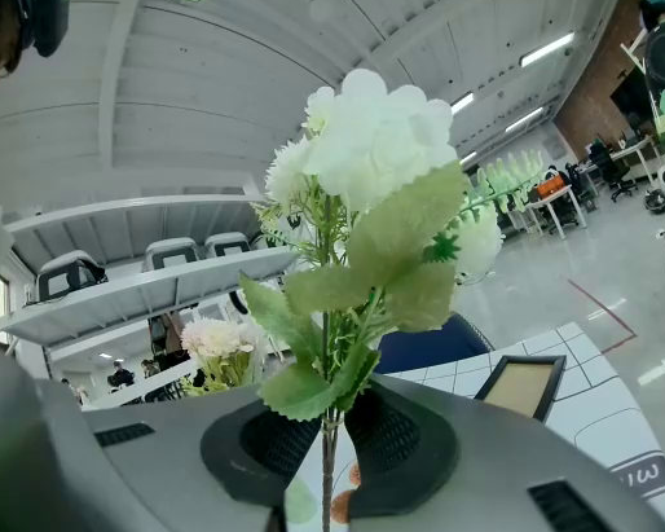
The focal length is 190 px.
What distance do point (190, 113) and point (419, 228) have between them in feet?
7.159

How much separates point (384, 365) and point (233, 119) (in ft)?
7.595

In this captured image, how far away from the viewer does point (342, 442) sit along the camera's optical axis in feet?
0.963

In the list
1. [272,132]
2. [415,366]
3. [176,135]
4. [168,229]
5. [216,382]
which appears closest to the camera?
[216,382]

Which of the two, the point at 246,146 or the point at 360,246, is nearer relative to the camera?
the point at 360,246

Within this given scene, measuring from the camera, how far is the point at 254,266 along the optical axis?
1.247 meters

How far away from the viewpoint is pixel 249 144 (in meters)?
1.944

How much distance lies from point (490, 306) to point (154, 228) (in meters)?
4.541

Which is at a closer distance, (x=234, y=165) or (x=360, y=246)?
(x=360, y=246)

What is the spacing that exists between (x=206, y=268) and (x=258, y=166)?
191.7 cm

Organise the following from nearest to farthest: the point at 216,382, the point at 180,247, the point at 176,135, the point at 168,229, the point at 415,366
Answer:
the point at 216,382 → the point at 415,366 → the point at 180,247 → the point at 168,229 → the point at 176,135

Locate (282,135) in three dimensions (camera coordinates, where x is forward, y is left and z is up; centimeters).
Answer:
(206.5, 59.5, 157.1)

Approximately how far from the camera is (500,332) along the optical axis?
251.9 cm

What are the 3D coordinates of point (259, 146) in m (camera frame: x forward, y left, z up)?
(2.060, 0.871, 1.429)

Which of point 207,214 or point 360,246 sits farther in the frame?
point 207,214

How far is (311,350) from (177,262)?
116.1 centimetres

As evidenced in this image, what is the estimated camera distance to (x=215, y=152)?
5.794ft

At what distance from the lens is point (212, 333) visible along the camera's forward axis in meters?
0.206

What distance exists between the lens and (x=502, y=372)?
0.240 meters

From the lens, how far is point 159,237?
3.501 feet

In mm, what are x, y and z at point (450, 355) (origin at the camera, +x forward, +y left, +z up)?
(445, -318, -237)

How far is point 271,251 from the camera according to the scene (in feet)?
3.958

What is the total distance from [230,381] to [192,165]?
2.267 m
